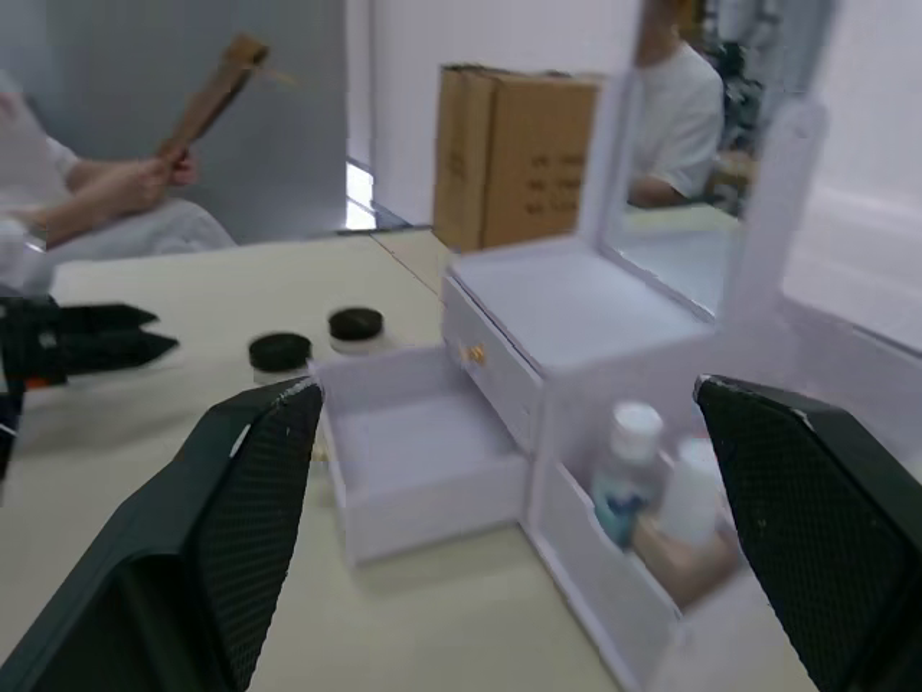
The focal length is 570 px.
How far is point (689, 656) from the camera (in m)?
0.23
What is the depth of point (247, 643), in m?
0.07
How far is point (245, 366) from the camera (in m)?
0.49
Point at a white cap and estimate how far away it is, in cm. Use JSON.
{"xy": [638, 424], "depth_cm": 25.7}
